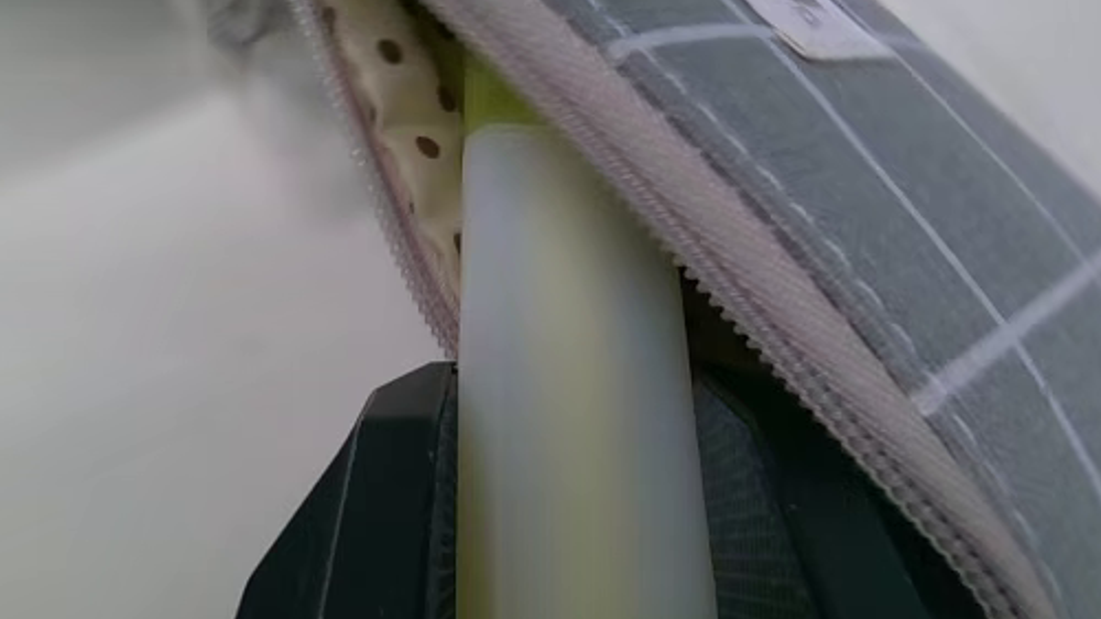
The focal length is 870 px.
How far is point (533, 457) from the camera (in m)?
0.08
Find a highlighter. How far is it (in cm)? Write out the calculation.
Position in the image: (569, 520)
Edge pixels: (462, 461), (700, 464)
Size in the image = sqrt((700 - 462)**2 + (464 - 461)**2) = 238 px
Actual size ~ 2.2 cm
Depth = focal length * actual size / size in the image = 870 * 2.2 / 238 = 8.0 cm
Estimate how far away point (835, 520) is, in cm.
6.5
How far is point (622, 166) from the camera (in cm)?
7.2
